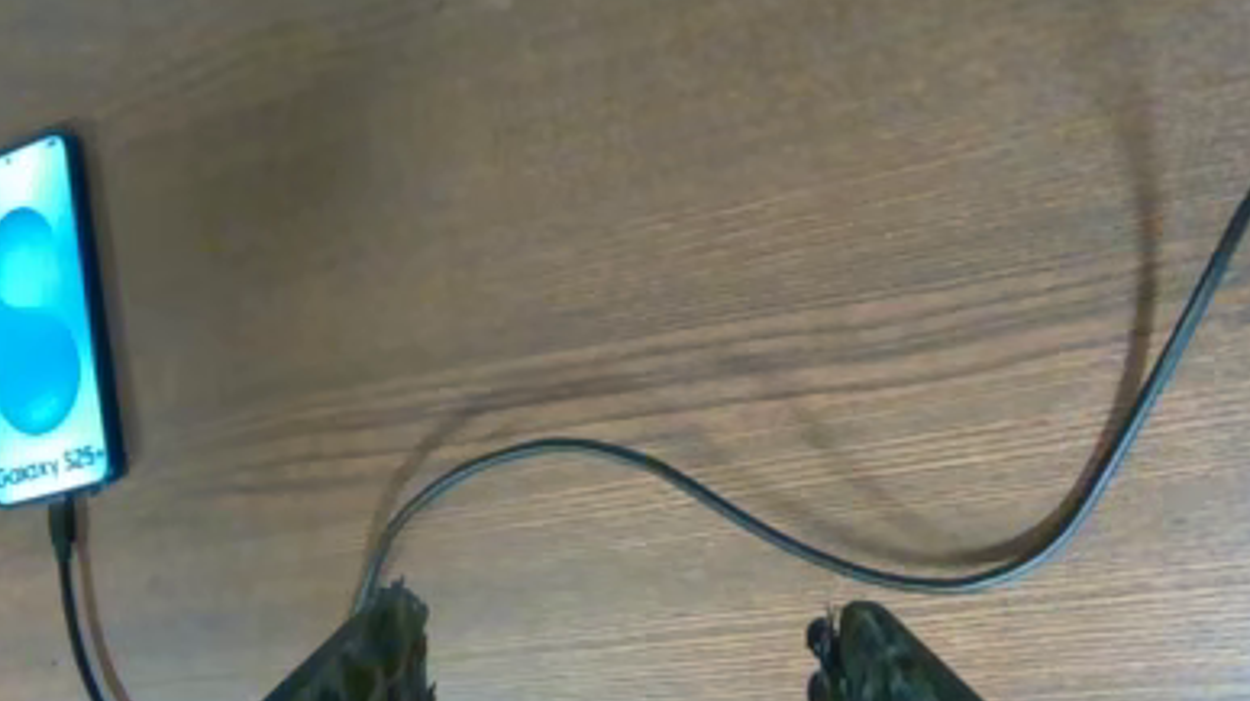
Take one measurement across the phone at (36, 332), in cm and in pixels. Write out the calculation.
Actual size ≈ 15.7 cm
Edge pixels: (11, 150), (58, 492)
Size in pixels = sqrt((58 - 11)^2 + (492 - 150)^2) = 345 px
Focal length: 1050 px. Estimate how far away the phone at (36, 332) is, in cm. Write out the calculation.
Depth = focal length * actual size / size in pixels = 1050 * 15.7 / 345 = 47.8 cm
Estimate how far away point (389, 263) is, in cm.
41.1
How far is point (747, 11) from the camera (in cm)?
36.7
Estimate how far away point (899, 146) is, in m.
0.345
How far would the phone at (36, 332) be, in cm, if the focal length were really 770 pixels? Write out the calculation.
Depth = focal length * actual size / size in pixels = 770 * 15.7 / 345 = 35.0 cm
